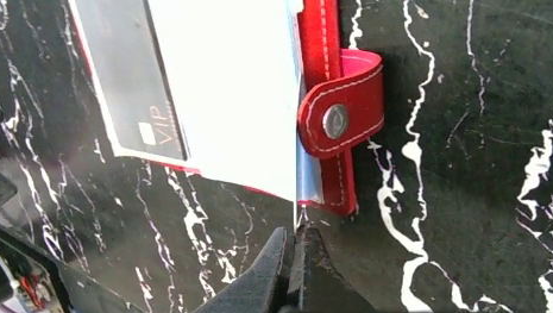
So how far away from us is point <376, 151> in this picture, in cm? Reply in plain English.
Point <376, 151> appears at a camera distance of 18.0 cm.
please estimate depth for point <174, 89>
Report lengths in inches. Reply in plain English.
Point <174, 89> has a depth from the camera of 9.0 in.
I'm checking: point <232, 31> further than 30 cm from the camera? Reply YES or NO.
NO
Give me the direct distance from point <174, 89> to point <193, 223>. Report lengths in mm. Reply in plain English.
The estimated distance from point <193, 223> to point <174, 89> is 85 mm.
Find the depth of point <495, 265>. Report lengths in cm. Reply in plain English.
Looking through the camera, point <495, 265> is about 16.5 cm away.
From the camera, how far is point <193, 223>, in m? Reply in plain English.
Relative to the camera, point <193, 223> sits at a depth of 0.283 m.
